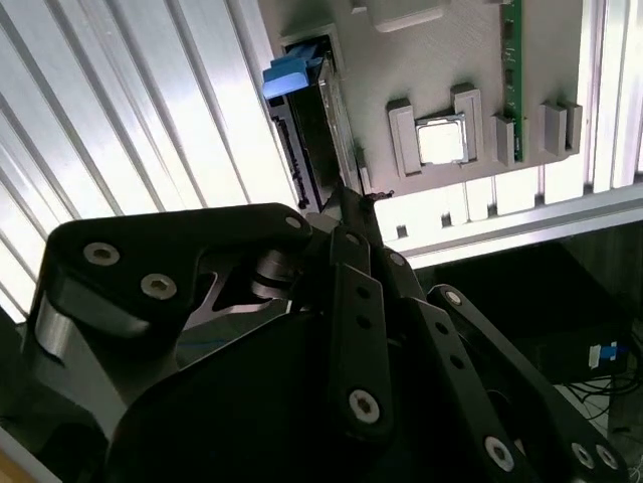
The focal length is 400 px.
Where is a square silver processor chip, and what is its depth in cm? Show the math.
Location: (440, 135)
Endpoints: (440, 116), (444, 163)
Apparent size = √((444 − 440)² + (163 − 116)²) = 47 px
Real size ≈ 3.5 cm
Distance from the camera = focal length × real size ÷ apparent size = 400 × 3.5 ÷ 47 = 29.8 cm
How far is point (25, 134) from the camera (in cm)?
31.6
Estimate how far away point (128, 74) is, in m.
0.293
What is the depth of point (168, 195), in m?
0.343
